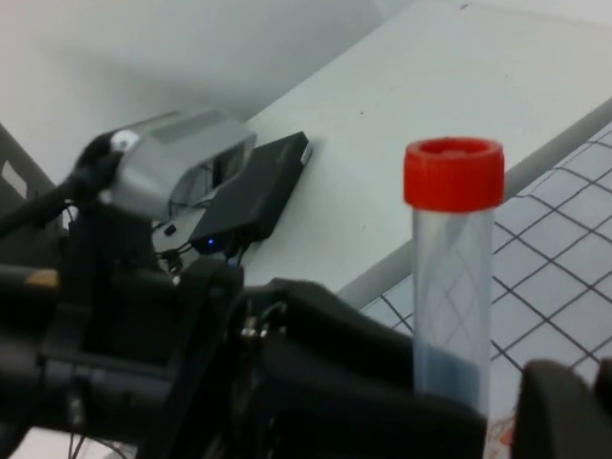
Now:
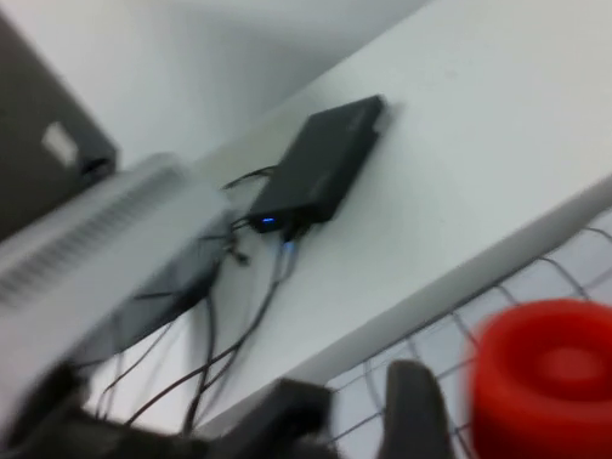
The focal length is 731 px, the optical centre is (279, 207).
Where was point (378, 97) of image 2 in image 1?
[301, 134]
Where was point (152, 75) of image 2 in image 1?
[87, 125]
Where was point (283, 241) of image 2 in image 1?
[226, 257]
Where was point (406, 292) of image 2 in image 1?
[339, 285]
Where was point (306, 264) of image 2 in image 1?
[248, 274]
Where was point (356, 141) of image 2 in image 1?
[285, 170]
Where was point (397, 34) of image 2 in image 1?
[312, 83]
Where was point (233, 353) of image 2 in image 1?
hidden
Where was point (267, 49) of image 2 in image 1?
[195, 99]
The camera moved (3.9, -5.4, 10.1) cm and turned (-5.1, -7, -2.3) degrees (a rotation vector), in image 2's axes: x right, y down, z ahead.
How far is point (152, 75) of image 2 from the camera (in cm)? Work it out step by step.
Match in image 1: (87, 125)
Lens distortion: small
Without the rotation = (87, 125) rotated by (5.1, 7, 2.3) degrees = (183, 55)
Disparity in x = 183 - 152 = 31 px
Pixels from centre = 183 - 279 = -96 px
Depth = (focal length · move right - pixels from centre · move ahead) / disparity = (731 · 3.9 - (-96) · 10.1) / 31 = (2850.9 - (-969.6)) / 31 = 3820.5 / 31 = 123.2 cm
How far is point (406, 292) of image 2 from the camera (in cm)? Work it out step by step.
Match in image 1: (339, 285)
Lens distortion: small
Without the rotation = (339, 285) rotated by (5.1, 7, 2.3) degrees = (428, 225)
Disparity in y = 225 - 292 = -67 px
Pixels from centre = 225 - 207 = 18 px
Depth = (focal length · move down - pixels from centre · move ahead) / disparity = (731 · (-5.4) - 18 · 10.1) / (-67) = (-3947.4 - 181.8) / (-67) = -4129.2 / (-67) = 61.6 cm
